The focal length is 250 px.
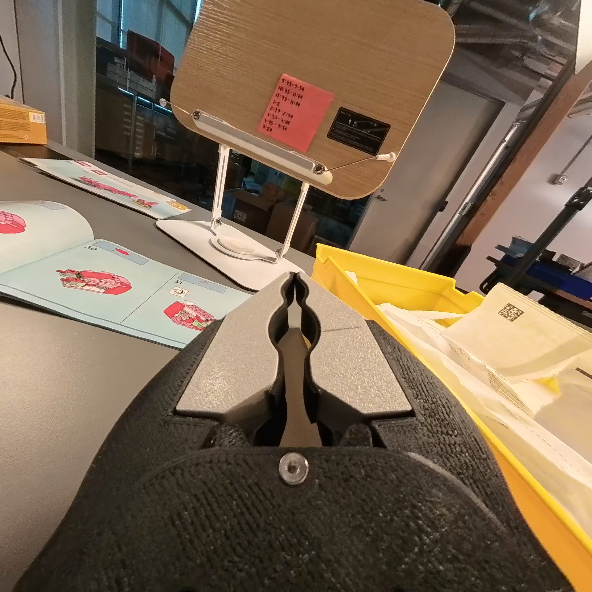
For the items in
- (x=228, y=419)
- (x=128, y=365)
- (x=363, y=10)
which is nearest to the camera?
(x=228, y=419)

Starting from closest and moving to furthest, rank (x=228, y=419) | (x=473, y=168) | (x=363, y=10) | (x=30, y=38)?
(x=228, y=419) → (x=363, y=10) → (x=30, y=38) → (x=473, y=168)

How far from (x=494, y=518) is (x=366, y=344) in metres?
0.048

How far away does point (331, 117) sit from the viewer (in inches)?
12.69

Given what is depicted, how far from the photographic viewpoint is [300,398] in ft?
0.687

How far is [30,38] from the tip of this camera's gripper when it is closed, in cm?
393.0

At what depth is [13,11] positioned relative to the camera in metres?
2.159

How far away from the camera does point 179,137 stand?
3813 mm

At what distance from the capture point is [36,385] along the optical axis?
5.65 inches

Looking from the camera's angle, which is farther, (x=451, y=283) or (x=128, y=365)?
(x=451, y=283)

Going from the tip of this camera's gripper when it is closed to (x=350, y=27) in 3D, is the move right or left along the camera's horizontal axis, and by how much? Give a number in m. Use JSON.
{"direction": "right", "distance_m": 0.068}

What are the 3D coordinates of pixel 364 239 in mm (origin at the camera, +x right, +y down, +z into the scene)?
(1092, -901, 3955)

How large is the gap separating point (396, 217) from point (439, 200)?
62.2 centimetres

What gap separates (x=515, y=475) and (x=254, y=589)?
9.6 centimetres

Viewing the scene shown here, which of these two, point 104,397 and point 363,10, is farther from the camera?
point 363,10

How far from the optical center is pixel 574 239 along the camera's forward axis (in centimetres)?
384.6

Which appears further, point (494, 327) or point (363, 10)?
point (363, 10)

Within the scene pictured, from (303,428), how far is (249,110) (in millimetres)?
395

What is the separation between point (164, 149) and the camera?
368.9 centimetres

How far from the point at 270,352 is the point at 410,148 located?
13.745ft

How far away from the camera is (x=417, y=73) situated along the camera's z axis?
11.72 inches

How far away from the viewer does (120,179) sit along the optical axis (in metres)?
0.501

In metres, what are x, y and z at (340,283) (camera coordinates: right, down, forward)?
(0.037, -0.011, 0.207)

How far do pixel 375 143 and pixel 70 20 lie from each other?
3.716 metres

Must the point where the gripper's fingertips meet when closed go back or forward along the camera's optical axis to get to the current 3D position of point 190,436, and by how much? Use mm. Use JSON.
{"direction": "back", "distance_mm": 94}

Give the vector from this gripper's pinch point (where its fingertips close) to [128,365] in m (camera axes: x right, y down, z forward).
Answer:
(-0.118, 0.063, 0.023)

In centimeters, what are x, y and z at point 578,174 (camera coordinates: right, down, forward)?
(406.0, -174.1, 356.5)
